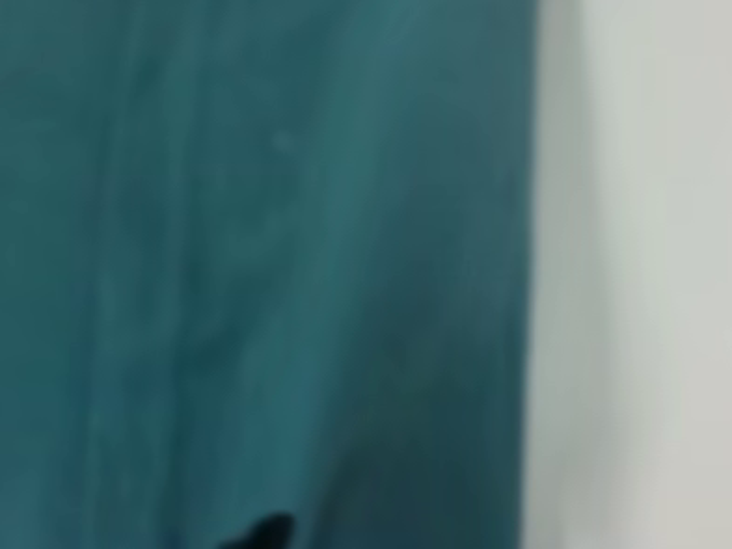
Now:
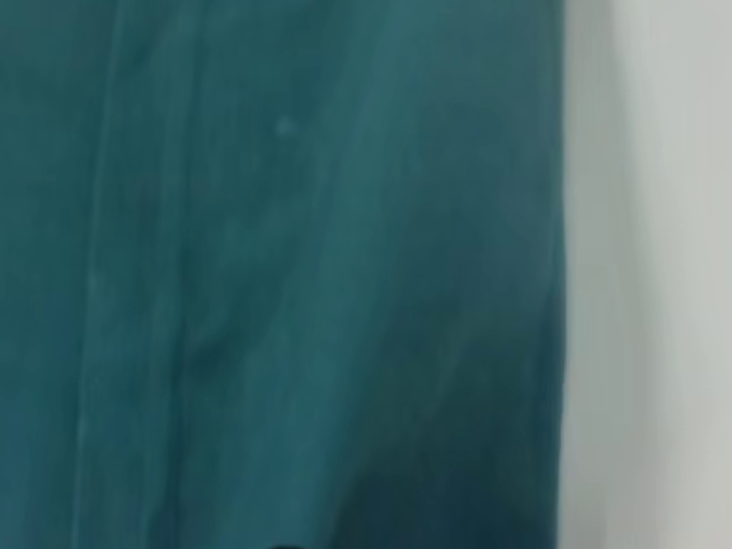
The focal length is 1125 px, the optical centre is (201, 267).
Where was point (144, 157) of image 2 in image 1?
[155, 171]
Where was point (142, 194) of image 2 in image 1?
[153, 205]
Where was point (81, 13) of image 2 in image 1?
[96, 38]
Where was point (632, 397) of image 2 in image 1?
[602, 388]
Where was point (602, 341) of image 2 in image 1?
[575, 337]
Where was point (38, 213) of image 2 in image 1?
[57, 223]
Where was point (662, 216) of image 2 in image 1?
[630, 223]
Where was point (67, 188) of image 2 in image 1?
[85, 200]
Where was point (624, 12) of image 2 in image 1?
[597, 33]
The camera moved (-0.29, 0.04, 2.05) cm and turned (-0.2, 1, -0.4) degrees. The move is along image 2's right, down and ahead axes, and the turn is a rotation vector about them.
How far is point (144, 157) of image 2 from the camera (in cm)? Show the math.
Match in image 1: (155, 171)
Lens distortion: small
Without the rotation = (155, 171) rotated by (0.2, -1, 0.4) degrees = (136, 167)
Parallax in y = 167 - 157 = 10 px
Pixels from centre = 167 - 267 = -100 px
Depth = (focal length * move down - pixels from centre * move ahead) / parallax = (1125 * 0.04 - (-100) * 2.05) / 10 = (45 - (-205)) / 10 = 250 / 10 = 25.0 cm
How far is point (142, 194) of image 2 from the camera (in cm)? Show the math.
Match in image 1: (153, 205)
Lens distortion: small
Without the rotation = (153, 205) rotated by (0.2, -1, 0.4) degrees = (134, 201)
Parallax in x = 134 - 142 = -8 px, too small to triangulate
Depth: about 24.3 cm
